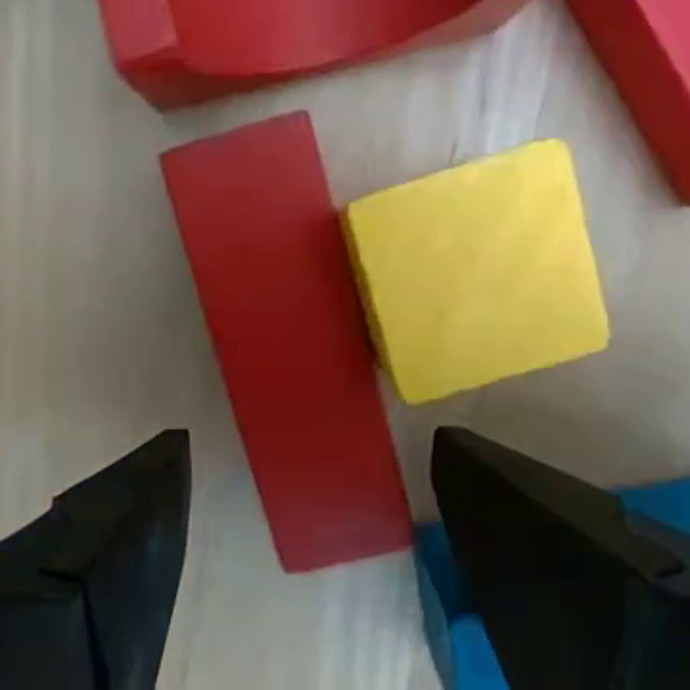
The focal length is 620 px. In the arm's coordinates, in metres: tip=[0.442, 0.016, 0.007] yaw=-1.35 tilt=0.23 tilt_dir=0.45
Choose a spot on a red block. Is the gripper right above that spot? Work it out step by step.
Red block: pixel (278, 345)
Spot straight below the gripper: (314, 450)
Gap right in the picture ≈ -0.006 m
Gap up in the picture ≈ 0.019 m
Picture right, in the arm's axes = (cos(yaw), sin(yaw)) = (cos(-1.35), sin(-1.35)) = (0.219, -0.976)
Picture up, in the arm's axes = (-sin(yaw), cos(yaw)) = (0.976, 0.219)
Move = gap right × picture right + gap up × picture up = -0.006 × (0.219, -0.976) + 0.019 × (0.976, 0.219) = (0.017, 0.010) m
Goal = tip + move = (0.442, 0.016) + (0.017, 0.010) = (0.459, 0.026) m
Length of the move = √(0.017² + 0.010²) = 0.01972 m
Lined up (within 0.02 m)? 0.01972 < 0.02, so yes
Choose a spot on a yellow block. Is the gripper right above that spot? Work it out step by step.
Yellow block: pixel (476, 269)
Spot straight below the gripper: (314, 450)
Gap right in the picture ≈ 0.022 m
Gap up in the picture ≈ 0.032 m
Picture right, in the arm's axes = (cos(yaw), sin(yaw)) = (cos(-1.35), sin(-1.35)) = (0.219, -0.976)
Picture up, in the arm's axes = (-sin(yaw), cos(yaw)) = (0.976, 0.219)
Move = gap right × picture right + gap up × picture up = 0.022 × (0.219, -0.976) + 0.032 × (0.976, 0.219) = (0.036, -0.014) m
Goal = tip + move = (0.442, 0.016) + (0.036, -0.014) = (0.478, 0.002) m
Length of the move = √(0.036² + (-0.014)²) = 0.039 m
Lined up (within 0.02 m)? 0.039 ≥ 0.02, so no
